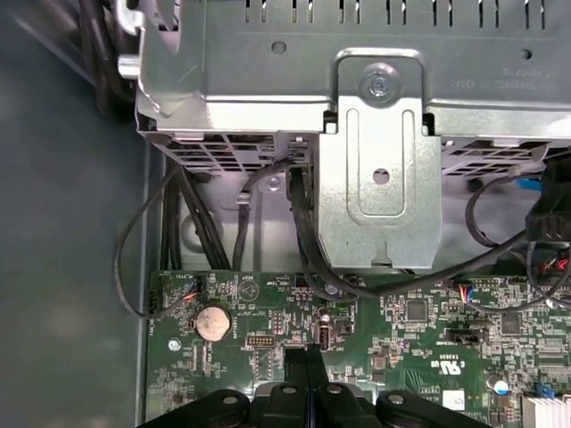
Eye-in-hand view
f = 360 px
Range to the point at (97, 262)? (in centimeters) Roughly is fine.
16cm
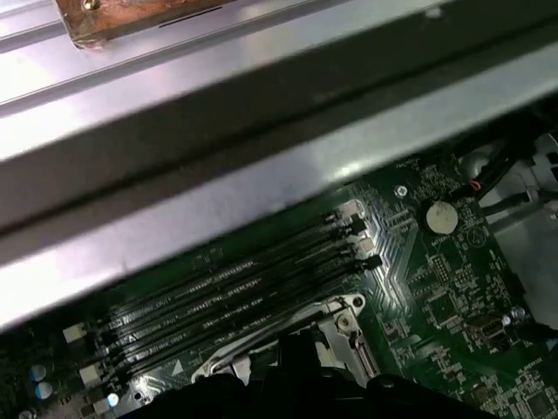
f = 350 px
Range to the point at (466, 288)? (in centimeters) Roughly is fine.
20cm
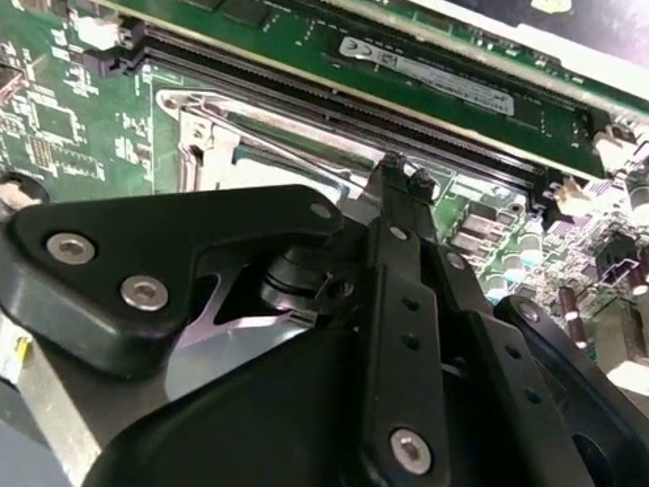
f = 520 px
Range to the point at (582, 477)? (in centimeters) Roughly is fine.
7cm
